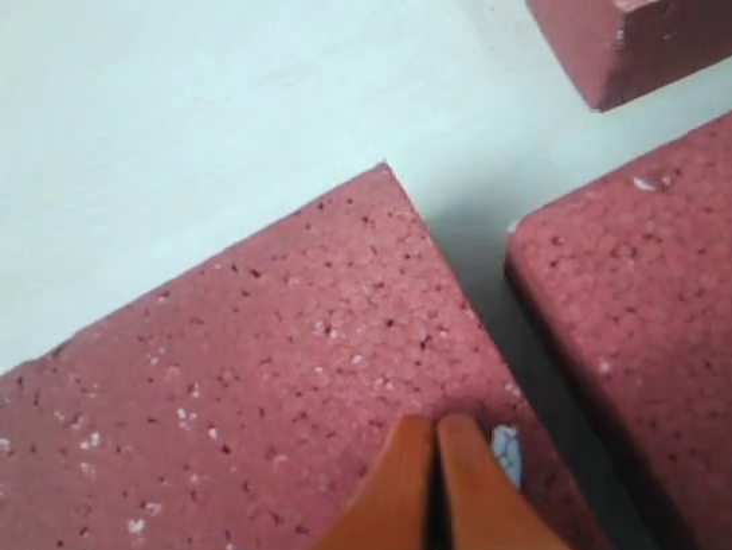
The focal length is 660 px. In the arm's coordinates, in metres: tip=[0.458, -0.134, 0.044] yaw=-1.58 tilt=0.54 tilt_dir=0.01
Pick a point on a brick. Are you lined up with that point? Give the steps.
Brick: at (691, 283)
Where the gripper would land: (436, 464)
Offset right in the image ≈ 0.052 m
Offset up in the image ≈ 0.036 m
Image right, in the arm's axes = (cos(yaw), sin(yaw)) = (cos(-1.58), sin(-1.58)) = (-0.009, -1.000)
Image up, in the arm's axes = (-sin(yaw), cos(yaw)) = (1.000, -0.009)
Move = offset right × image right + offset up × image up = 0.052 × (-0.009, -1.000) + 0.036 × (1.000, -0.009) = (0.036, -0.052) m
New position = tip + move = (0.458, -0.134) + (0.036, -0.052) = (0.494, -0.186) m
Length of the move = √(0.036² + (-0.052)²) = 0.063 m
Lined up (within 0.02 m)? 0.063 ≥ 0.02, so no
